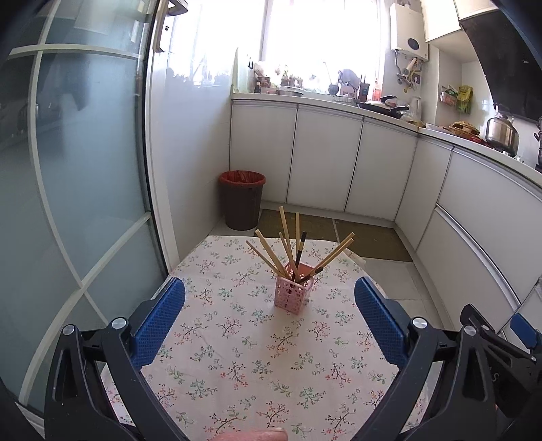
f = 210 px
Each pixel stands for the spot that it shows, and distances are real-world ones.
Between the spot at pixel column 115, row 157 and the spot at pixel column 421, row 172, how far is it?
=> ~142.3cm
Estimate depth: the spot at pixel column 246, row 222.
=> ~122.3cm
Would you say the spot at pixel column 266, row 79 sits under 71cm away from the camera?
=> No
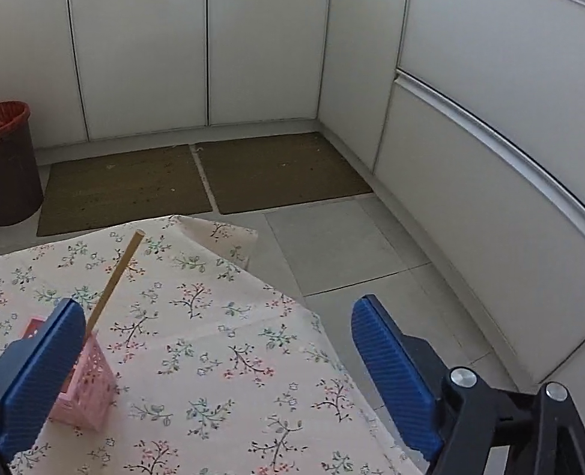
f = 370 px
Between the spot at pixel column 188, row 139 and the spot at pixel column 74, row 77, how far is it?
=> ~45.2cm
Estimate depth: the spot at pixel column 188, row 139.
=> ~121.4cm
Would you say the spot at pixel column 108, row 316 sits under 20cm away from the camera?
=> No
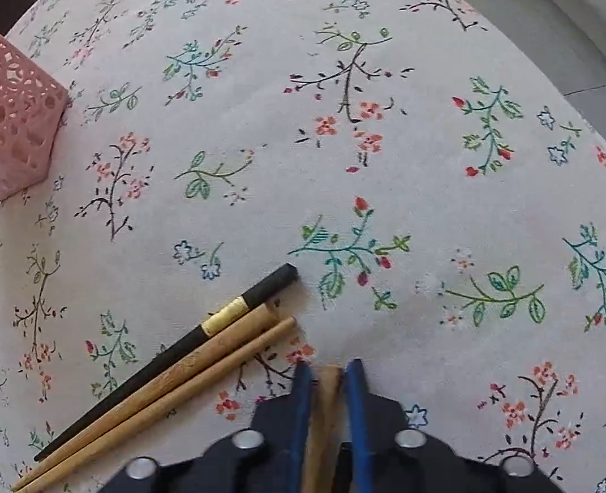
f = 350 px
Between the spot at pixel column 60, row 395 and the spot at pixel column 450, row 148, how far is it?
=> ~22.3cm
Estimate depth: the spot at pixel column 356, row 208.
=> ~13.2cm
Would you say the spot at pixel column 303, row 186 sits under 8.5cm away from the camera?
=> No
